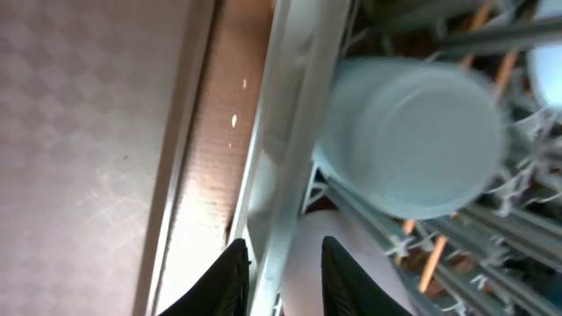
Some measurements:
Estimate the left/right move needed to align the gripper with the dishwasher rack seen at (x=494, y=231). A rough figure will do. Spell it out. five inches to the right
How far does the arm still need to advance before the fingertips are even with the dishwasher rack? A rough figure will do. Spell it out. three inches
